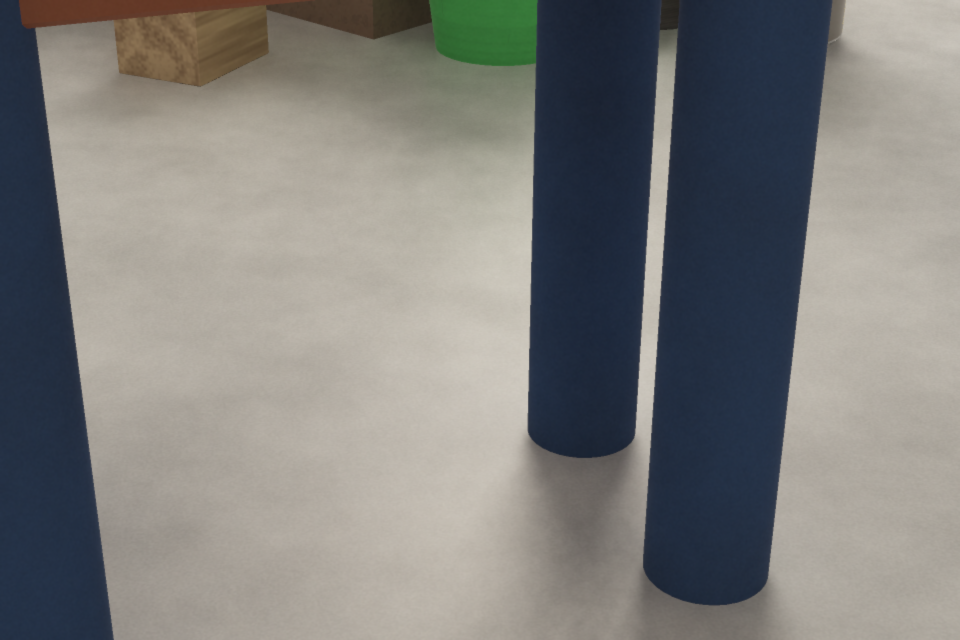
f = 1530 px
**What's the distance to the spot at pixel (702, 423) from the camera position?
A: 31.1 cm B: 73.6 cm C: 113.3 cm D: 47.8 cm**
A

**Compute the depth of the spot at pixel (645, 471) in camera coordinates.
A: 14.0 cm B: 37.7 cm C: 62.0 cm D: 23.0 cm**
B

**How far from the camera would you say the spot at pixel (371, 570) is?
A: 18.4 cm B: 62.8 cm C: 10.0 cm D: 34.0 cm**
D

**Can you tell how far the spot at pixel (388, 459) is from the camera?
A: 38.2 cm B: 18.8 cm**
A

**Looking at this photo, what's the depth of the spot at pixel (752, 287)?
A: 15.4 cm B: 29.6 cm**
B

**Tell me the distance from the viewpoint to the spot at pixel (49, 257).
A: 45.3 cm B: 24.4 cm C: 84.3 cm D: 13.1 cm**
B

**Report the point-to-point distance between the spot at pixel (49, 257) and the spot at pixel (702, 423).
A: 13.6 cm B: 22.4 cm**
A

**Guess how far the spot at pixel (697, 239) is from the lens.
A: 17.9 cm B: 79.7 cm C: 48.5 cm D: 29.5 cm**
D

